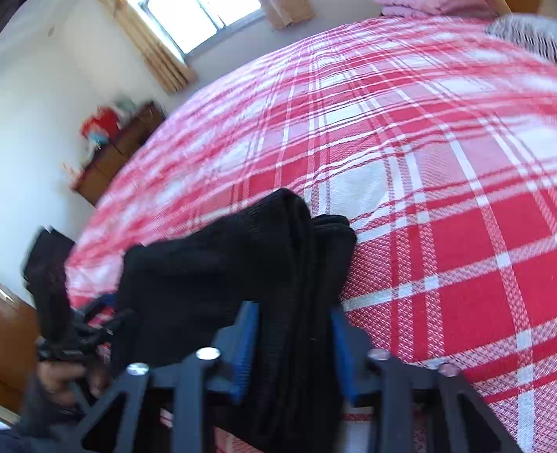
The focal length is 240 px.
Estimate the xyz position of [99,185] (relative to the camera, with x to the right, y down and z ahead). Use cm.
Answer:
(-161.0, -40.3, 169.8)

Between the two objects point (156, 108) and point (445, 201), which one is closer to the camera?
point (445, 201)

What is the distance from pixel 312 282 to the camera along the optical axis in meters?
0.119

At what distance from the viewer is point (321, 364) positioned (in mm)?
95

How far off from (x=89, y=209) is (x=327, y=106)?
252.8 cm

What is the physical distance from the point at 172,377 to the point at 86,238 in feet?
2.660

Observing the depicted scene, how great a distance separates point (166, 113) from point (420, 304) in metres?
2.949

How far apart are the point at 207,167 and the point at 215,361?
0.351 m

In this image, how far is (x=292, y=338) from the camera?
102 mm

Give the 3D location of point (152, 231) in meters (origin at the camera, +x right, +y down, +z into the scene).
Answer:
(-0.203, 0.005, 0.350)

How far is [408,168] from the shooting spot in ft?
0.464

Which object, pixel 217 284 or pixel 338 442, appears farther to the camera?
pixel 217 284

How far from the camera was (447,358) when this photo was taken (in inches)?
2.61

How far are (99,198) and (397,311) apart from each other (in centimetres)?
250.4

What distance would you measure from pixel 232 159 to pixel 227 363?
1.015 ft

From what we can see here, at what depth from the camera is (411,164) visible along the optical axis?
0.142 meters

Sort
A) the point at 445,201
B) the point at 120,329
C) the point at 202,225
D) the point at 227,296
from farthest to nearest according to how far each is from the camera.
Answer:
the point at 202,225 > the point at 120,329 > the point at 227,296 > the point at 445,201

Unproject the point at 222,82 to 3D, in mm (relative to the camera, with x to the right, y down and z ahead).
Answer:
(-291, -734, 1045)

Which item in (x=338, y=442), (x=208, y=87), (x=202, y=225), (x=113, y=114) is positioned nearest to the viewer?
(x=338, y=442)

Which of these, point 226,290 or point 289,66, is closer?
point 226,290

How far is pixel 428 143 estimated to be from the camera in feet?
0.474

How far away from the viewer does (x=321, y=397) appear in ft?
0.285

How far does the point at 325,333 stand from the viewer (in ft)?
0.329
